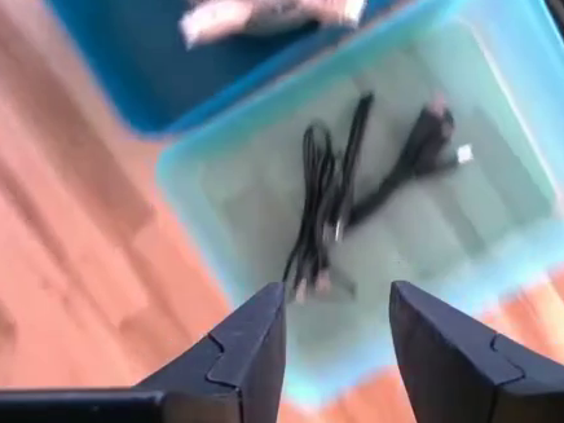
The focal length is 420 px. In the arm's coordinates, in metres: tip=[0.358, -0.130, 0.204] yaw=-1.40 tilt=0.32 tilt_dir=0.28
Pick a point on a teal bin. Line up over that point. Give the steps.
Teal bin: pixel (555, 186)
Where the gripper would land: (327, 240)
Offset right in the picture: about 0.172 m
Offset up in the picture: about 0.039 m
Picture right, in the arm's axes = (cos(yaw), sin(yaw)) = (cos(-1.40), sin(-1.40)) = (0.170, -0.985)
Picture up, in the arm's axes = (-sin(yaw), cos(yaw)) = (0.985, 0.170)
Move = offset right * picture right + offset up * picture up = 0.172 * (0.170, -0.985) + 0.039 * (0.985, 0.170) = (0.068, -0.163) m
Target = tip + move = (0.358, -0.130) + (0.068, -0.163) = (0.426, -0.293) m
Distance to move = sqrt(0.068^2 + (-0.163)^2) = 0.177 m
Lined up before the move (within 0.02 m)? 0.177 >= 0.02, so no
